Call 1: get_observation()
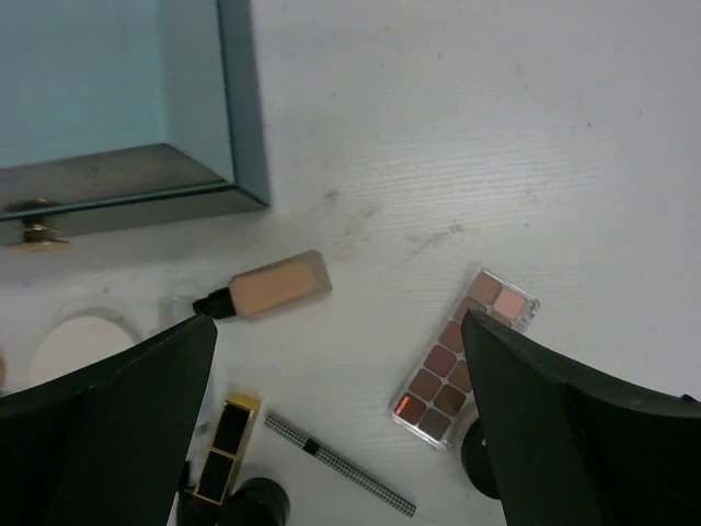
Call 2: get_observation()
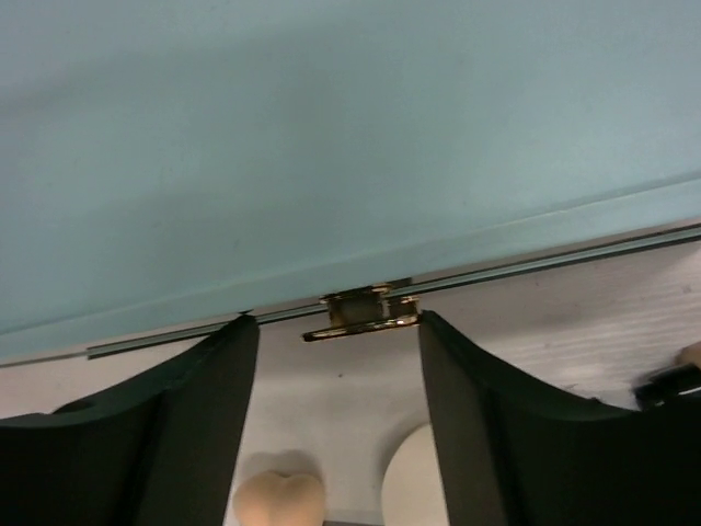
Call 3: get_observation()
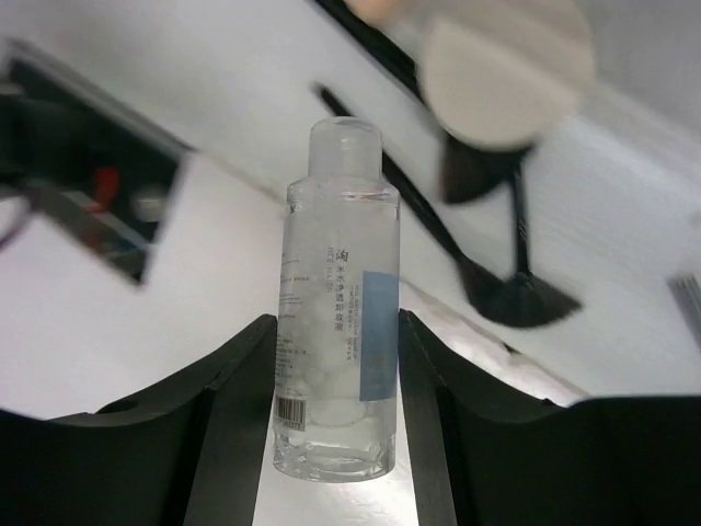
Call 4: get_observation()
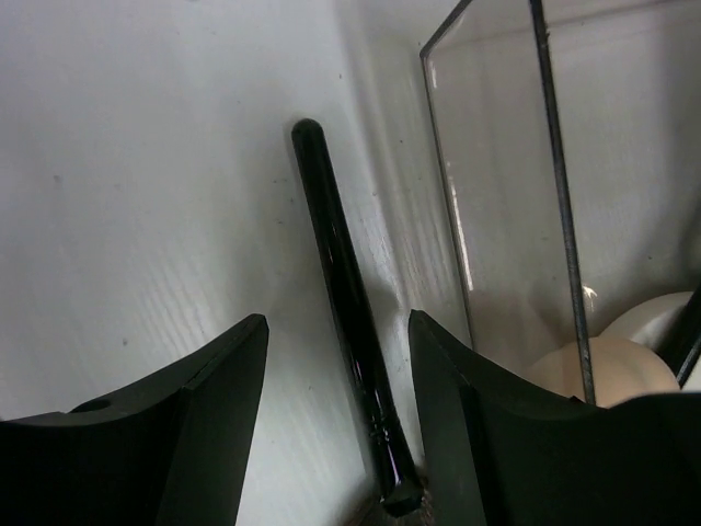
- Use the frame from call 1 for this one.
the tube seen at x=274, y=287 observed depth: 30.7 centimeters
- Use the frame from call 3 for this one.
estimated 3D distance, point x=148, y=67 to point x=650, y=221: 35.0 centimeters
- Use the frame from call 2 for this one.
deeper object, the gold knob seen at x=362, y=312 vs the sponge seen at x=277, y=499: the sponge
